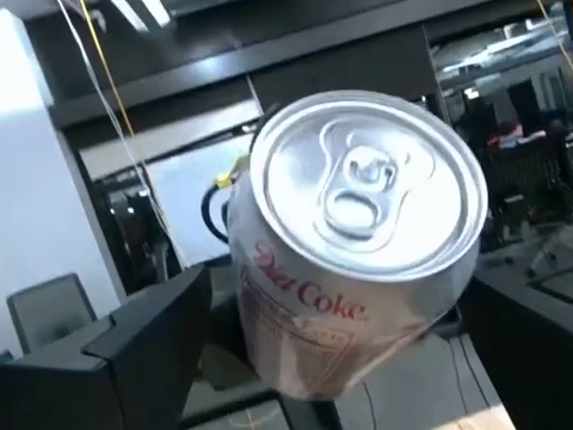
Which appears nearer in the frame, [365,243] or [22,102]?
[365,243]

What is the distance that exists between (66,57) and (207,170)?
144.7cm

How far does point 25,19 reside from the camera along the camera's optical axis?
3.19 m

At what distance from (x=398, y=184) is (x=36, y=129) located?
11.995 ft

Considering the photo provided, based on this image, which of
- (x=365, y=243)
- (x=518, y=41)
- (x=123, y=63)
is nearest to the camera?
(x=365, y=243)

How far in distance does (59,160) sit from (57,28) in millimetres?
1081

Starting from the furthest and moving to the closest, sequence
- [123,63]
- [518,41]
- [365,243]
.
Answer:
[123,63], [518,41], [365,243]

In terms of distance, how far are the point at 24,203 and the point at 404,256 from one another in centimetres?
360.3

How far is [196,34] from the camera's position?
3139 mm

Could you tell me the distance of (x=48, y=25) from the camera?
3.20m

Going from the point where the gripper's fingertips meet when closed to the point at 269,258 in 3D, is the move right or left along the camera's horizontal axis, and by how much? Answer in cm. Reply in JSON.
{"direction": "left", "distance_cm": 2.0}

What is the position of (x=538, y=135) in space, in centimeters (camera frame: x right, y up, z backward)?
(135.2, 42.5, -198.9)

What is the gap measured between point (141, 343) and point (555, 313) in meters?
0.08

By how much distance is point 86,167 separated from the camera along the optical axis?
10.969 ft

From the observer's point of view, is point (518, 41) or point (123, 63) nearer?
point (518, 41)

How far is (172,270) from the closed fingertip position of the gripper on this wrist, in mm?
3205

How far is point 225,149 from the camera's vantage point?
3.26 meters

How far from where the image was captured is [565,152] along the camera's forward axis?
198.9cm

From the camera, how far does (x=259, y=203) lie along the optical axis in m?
0.07

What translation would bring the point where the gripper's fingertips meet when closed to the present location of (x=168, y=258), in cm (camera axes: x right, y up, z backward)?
(-95.2, -33.0, -304.2)

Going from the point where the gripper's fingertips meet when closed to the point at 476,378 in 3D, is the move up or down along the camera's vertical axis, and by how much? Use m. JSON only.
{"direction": "down", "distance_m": 0.866}

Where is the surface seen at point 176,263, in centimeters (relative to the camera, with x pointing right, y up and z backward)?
(-89.1, -39.3, -319.6)

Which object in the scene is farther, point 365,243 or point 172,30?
point 172,30

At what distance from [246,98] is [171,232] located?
1278mm

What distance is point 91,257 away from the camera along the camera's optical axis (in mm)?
3196

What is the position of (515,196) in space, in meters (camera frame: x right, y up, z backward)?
(1.233, 0.100, -2.015)

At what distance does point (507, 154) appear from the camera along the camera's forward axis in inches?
78.85
